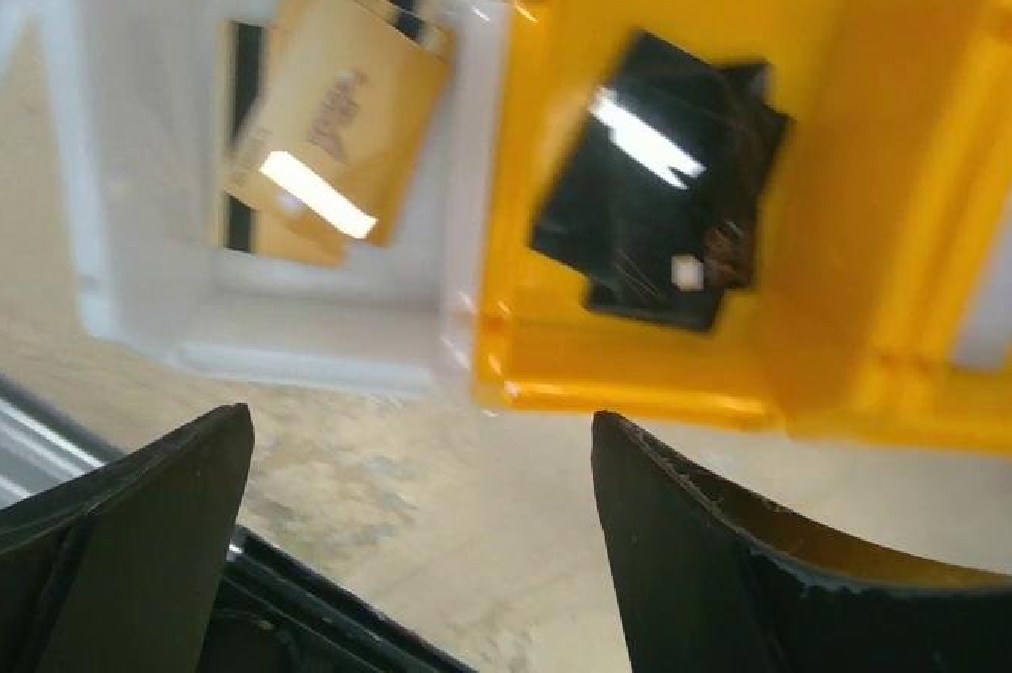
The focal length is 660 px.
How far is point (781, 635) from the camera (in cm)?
6.5
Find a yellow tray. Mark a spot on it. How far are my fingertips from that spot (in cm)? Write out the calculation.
Where the fingertips would meet: pixel (418, 421), depth ≈ 14.8 cm
Yellow tray: pixel (912, 34), depth ≈ 17.8 cm
Forward = object depth − fingertip depth = 17.8 − 14.8 = 3.0 cm
Right of the fingertips ≈ 13.4 cm
Down from the fingertips ≈ -10.1 cm
Straight-line distance = √(forward² + right² + down²) = √(3.0² + 13.4² + (-10.1)²) = 17.0 cm
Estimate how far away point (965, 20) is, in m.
0.158
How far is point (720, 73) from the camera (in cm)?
22.3
